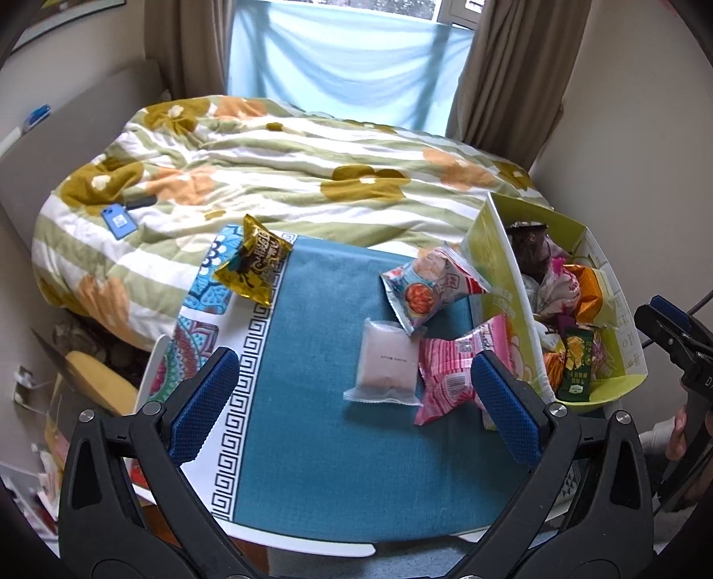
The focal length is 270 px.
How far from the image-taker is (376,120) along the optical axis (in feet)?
4.239

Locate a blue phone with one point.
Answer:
[118,221]

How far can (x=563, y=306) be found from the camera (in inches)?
10.29

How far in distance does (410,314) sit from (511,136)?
1376 mm

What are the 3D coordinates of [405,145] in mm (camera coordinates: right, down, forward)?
(178, -476, 936)

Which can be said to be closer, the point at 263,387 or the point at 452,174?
the point at 263,387

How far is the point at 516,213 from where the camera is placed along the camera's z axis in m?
0.358

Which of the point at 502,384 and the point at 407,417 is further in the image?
the point at 407,417

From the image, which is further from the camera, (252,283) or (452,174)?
(452,174)

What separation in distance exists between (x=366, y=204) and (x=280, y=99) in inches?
38.26

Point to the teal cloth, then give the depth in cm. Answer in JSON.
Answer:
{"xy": [321, 446], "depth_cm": 24.1}

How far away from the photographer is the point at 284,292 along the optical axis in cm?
34.8

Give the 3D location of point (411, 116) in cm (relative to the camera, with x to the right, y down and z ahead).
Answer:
(28.8, -83.6, 127.4)

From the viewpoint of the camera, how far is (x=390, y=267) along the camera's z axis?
15.81 inches

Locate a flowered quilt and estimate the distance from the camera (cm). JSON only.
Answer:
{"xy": [290, 169], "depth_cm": 81.0}

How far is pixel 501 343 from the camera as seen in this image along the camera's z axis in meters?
0.250

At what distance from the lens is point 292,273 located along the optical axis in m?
0.368

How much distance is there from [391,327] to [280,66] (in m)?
1.411

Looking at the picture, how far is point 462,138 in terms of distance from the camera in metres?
1.191

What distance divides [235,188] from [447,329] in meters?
0.686
